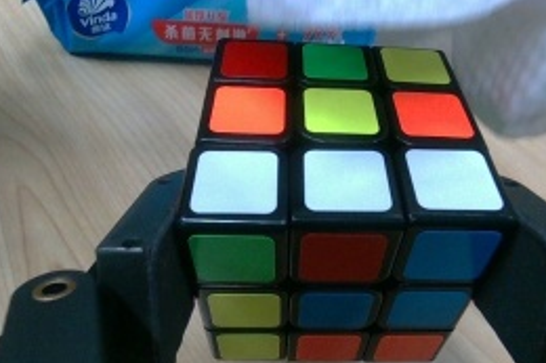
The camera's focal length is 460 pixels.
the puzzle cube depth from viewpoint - 7 centimetres
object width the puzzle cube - 5 centimetres
